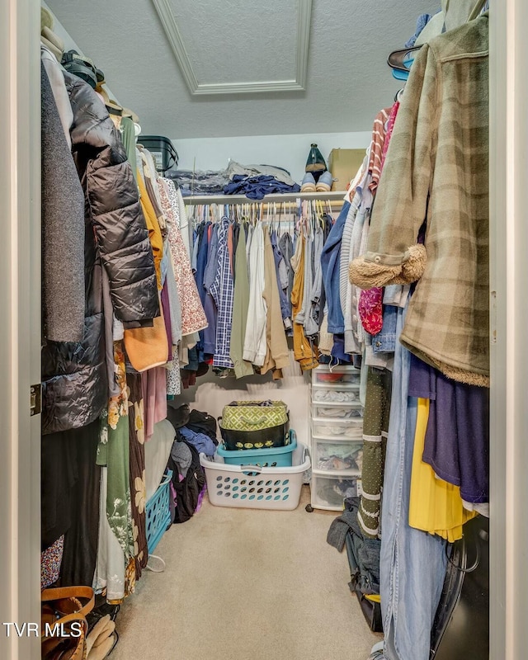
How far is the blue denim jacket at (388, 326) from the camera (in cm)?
85.1
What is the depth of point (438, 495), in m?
0.731
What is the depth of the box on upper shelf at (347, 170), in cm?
196.8
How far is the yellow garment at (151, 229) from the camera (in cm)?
101.4
